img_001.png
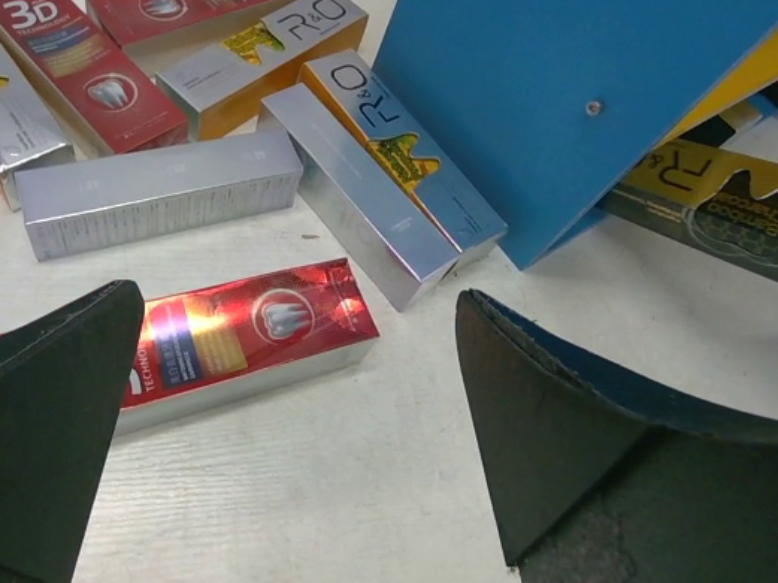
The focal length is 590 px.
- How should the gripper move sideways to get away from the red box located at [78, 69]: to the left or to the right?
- right
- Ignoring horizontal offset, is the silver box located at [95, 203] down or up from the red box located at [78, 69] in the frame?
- down
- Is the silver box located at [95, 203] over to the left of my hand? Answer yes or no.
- yes
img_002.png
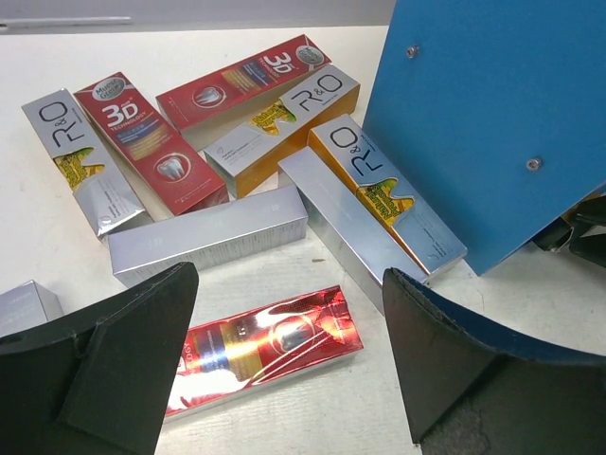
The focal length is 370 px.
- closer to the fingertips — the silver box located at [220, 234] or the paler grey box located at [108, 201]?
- the silver box
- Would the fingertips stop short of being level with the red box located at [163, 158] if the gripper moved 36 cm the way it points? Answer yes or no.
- no
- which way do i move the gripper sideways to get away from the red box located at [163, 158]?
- right
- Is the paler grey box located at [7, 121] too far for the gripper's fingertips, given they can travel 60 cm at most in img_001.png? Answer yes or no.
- no
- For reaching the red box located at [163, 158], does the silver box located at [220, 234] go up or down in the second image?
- up
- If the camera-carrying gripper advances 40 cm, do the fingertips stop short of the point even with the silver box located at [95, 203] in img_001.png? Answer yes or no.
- no
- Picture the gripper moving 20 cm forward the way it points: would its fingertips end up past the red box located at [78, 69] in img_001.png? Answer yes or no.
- no
